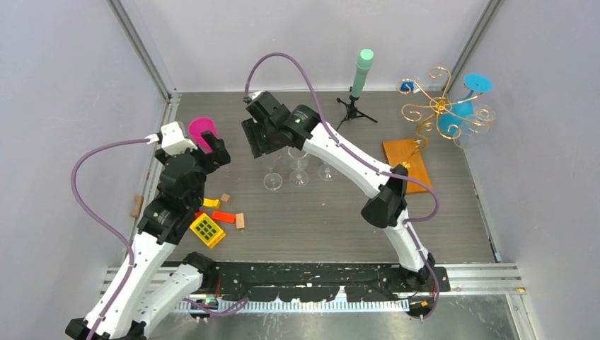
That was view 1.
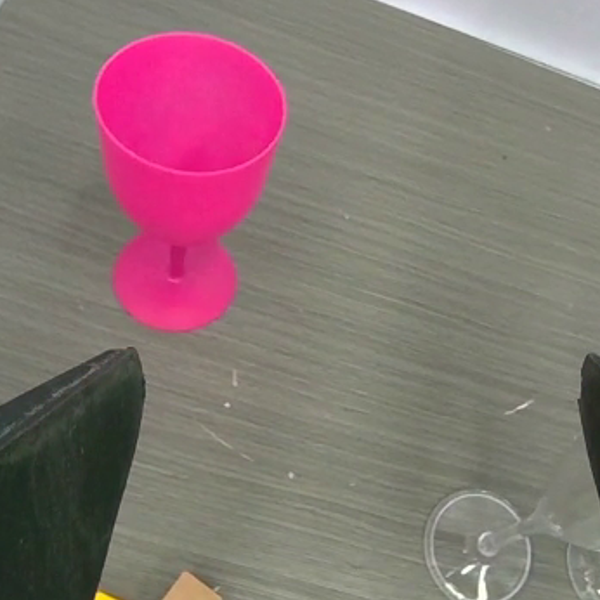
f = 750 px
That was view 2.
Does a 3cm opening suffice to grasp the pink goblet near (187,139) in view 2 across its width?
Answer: no
